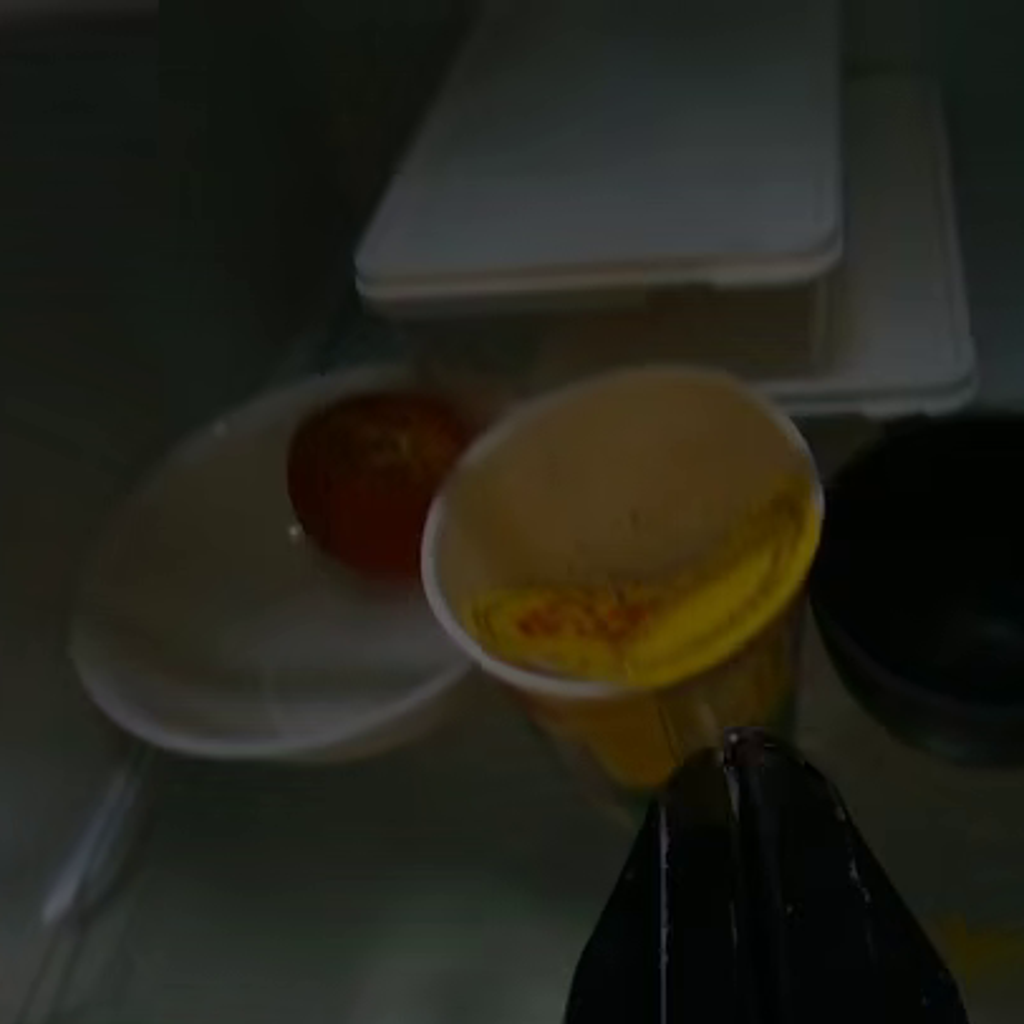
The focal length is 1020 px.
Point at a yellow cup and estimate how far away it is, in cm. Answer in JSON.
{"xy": [662, 480], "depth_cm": 26.9}
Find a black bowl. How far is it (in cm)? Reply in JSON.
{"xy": [972, 657], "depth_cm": 28.8}
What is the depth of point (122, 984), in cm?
30.0
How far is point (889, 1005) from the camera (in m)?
0.07
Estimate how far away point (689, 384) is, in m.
0.25
